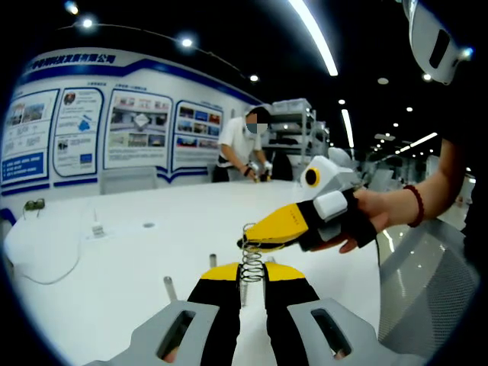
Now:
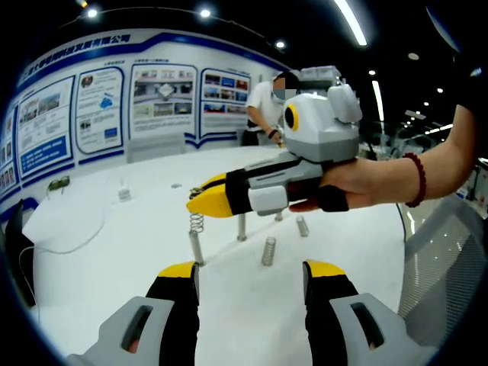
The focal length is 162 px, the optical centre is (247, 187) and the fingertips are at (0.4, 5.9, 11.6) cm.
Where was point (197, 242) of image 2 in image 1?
[172, 288]
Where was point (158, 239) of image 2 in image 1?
[135, 282]
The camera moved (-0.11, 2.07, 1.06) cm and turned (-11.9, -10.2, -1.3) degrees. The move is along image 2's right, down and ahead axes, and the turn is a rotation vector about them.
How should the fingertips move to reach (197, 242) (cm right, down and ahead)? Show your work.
In image 1: (172, 288)
Lens distortion: too large to triangulate
Estimated depth ≈ 18.7 cm
Right of the camera ≈ -6.2 cm
Down from the camera ≈ 6.8 cm
From the fingertips = (right, down, depth) - fingertips = (-6.2, 6.8, 18.7) - (0.4, 5.9, 11.6) = (-6.6, 0.9, 7.1) cm
Between the fingers? no
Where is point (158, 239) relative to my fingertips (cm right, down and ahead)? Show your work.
In image 1: (135, 282)
Lens distortion: too large to triangulate
Estimated depth ≈ 24.4 cm
Right of the camera ≈ -15.7 cm
Down from the camera ≈ 9.3 cm
From the fingertips = (right, down, depth) - fingertips = (-15.7, 9.3, 24.4) - (0.4, 5.9, 11.6) = (-16.1, 3.4, 12.8) cm
Between the fingers? no
